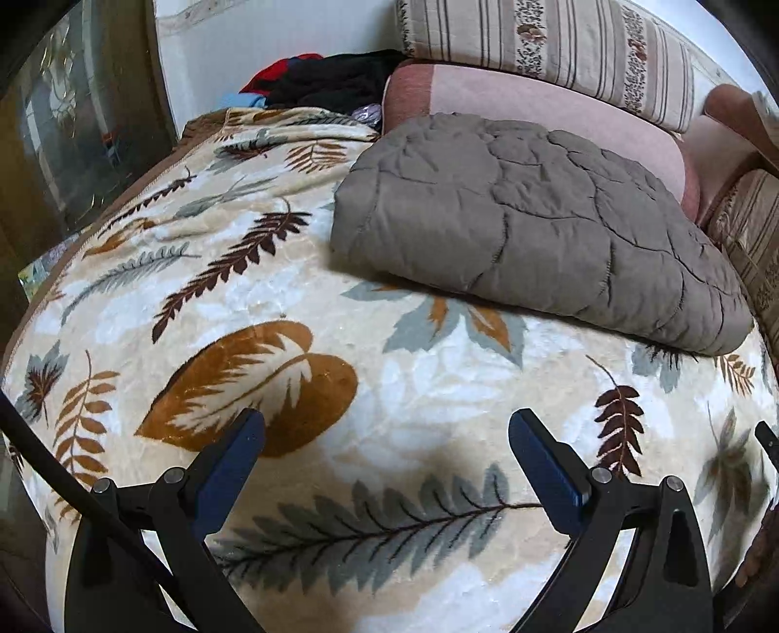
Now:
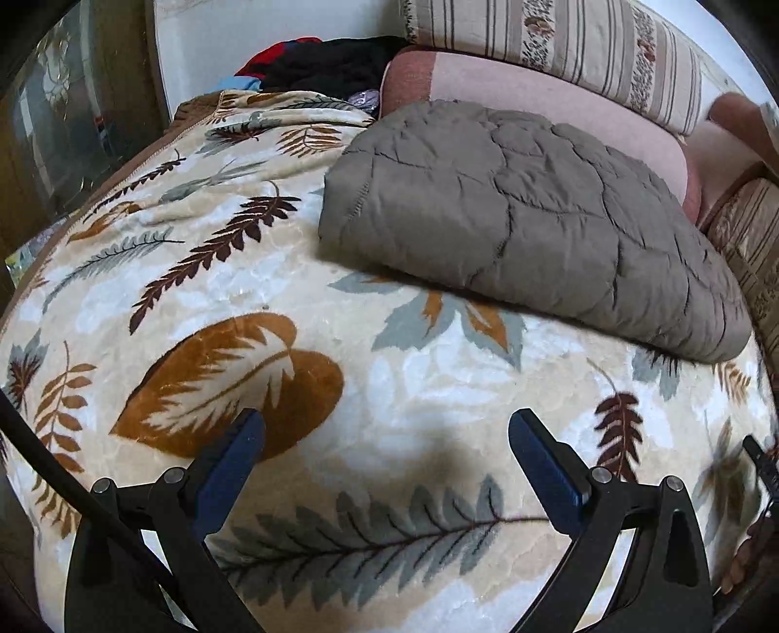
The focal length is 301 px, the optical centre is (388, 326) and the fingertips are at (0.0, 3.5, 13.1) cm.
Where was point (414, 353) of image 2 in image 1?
[422, 355]
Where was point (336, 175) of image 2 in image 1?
[344, 191]
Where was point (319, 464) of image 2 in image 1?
[336, 457]
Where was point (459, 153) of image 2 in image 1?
[458, 166]
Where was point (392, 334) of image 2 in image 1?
[401, 337]
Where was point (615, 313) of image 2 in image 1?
[610, 311]
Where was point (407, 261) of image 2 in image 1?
[413, 270]
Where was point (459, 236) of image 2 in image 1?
[460, 246]
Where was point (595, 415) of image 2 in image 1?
[595, 407]
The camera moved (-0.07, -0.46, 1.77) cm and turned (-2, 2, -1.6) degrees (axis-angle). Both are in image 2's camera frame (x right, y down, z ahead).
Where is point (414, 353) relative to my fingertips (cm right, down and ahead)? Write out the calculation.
Match in image 1: (422, 355)
Lens distortion: small
Corrected for the turn = (422, 355) rotated by (2, -2, 1.6) degrees = (411, 345)
Shift in y = 345 - 353 = -8 px, too small to triangulate
Depth by eye ~ 20.7 cm
Right of the camera = (x - centre x) * depth / focal length = (414 - 388) * 20.7 / 301 = 1.8 cm
Down from the camera = (y - centre y) * depth / focal length = (353 - 326) * 20.7 / 301 = 1.9 cm
From the fingertips = (right, down, depth) - fingertips = (1.8, 1.9, 20.7) - (0.0, 3.5, 13.1) = (1.8, -1.6, 7.6) cm
Would closing now pinch that exact spot? no
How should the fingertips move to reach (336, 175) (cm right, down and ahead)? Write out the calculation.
Match in image 1: (344, 191)
Lens distortion: too large to triangulate
Depth by eye ~ 19.1 cm
Right of the camera ~ -3.7 cm
Down from the camera ~ -10.7 cm
From the fingertips = (right, down, depth) - fingertips = (-3.7, -10.7, 19.1) - (0.0, 3.5, 13.1) = (-3.7, -14.2, 6.0) cm
Would closing now pinch that exact spot? no
